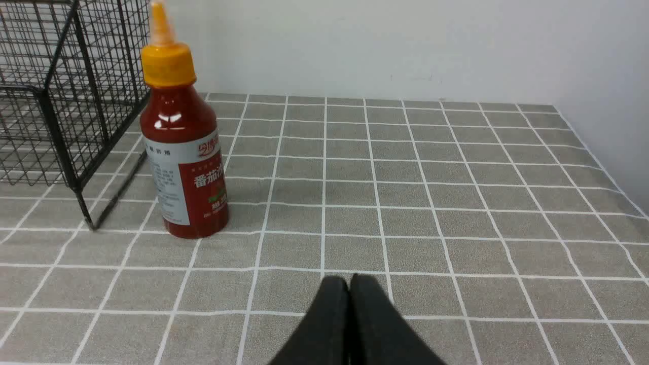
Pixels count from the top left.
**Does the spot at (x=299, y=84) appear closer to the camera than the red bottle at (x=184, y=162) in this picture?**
No.

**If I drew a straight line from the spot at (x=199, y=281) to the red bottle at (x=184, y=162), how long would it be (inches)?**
3.4 inches.

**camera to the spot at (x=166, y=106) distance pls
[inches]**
12.3 inches.

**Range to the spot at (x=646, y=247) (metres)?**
0.406 metres.

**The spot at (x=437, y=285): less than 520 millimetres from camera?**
Yes.

